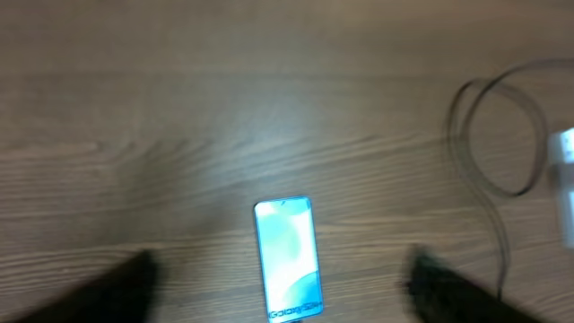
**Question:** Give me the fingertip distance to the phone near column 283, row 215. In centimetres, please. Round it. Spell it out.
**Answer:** Twenty-nine centimetres

